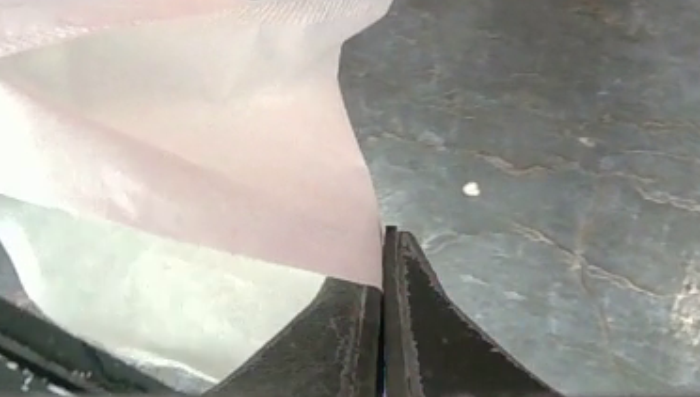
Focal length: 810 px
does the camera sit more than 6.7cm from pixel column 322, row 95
Yes
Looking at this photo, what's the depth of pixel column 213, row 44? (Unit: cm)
Roughly 15.0cm
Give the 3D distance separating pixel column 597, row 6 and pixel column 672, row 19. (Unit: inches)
Roughly 1.3in
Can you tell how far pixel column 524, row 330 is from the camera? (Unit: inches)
Roughly 14.3in
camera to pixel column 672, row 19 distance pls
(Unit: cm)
Roughly 33.7cm
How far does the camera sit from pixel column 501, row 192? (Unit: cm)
Roughly 36.4cm
